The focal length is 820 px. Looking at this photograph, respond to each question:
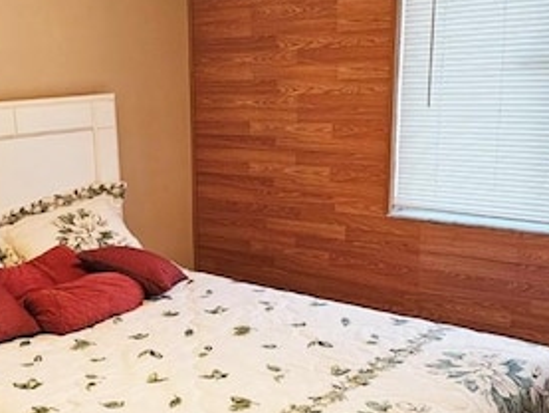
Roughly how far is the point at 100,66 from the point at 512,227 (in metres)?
1.96

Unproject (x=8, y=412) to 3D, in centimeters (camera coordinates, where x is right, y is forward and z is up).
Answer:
(-72, 210, -55)

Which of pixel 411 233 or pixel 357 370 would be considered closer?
pixel 357 370

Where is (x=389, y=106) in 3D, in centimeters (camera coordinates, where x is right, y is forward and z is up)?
(48, 366, 42)

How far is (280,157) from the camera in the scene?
401 cm

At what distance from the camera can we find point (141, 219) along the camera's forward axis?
4.14 meters

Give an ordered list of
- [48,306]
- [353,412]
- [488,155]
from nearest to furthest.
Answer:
[353,412]
[48,306]
[488,155]

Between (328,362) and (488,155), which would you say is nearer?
(328,362)

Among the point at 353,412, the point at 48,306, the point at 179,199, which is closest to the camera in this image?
the point at 353,412

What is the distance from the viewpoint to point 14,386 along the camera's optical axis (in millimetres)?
2259

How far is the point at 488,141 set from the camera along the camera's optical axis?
3.52 m

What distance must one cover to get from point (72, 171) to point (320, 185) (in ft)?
3.77

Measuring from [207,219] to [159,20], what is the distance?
1039 millimetres

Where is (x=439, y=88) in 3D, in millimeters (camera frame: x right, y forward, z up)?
(672, 3609, 482)

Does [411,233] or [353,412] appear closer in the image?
[353,412]

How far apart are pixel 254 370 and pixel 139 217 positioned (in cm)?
186

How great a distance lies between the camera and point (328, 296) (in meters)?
3.93

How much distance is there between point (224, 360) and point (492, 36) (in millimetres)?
1780

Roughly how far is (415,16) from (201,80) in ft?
3.87

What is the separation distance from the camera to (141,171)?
4.11 m

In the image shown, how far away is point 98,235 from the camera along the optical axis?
134 inches

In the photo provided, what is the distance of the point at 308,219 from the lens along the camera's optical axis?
396 cm

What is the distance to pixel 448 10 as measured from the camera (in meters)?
3.54
